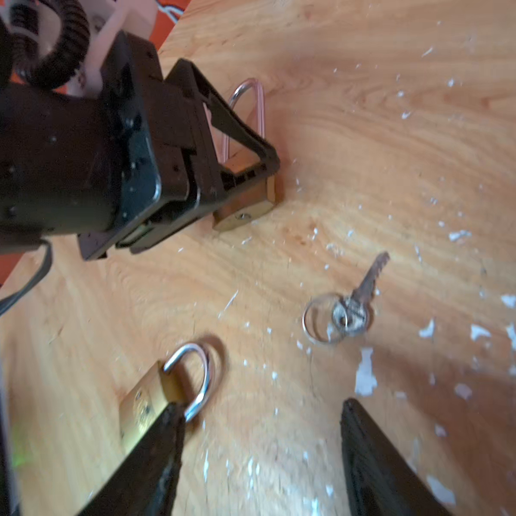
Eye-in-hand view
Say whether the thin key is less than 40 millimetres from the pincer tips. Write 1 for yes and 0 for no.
0
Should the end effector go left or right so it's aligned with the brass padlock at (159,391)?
left
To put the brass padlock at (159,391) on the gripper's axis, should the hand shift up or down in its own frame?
down
